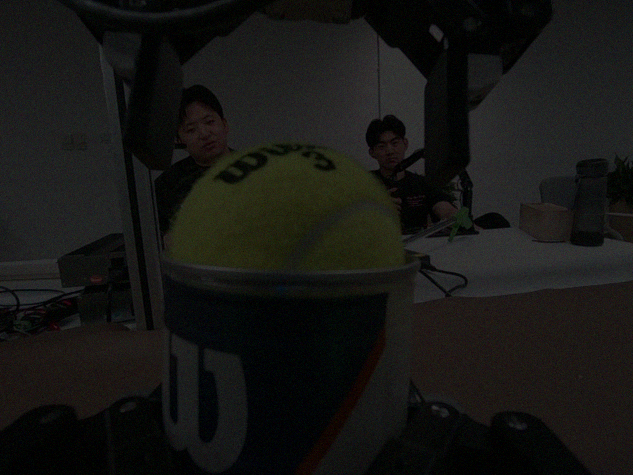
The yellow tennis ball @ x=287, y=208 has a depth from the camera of 8.6 cm.
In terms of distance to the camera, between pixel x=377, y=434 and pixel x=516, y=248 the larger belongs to pixel x=516, y=248.
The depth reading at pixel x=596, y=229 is 105.3 cm.
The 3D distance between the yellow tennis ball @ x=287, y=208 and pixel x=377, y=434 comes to 5.8 cm.
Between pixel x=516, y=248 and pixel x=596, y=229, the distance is 23.3 cm.
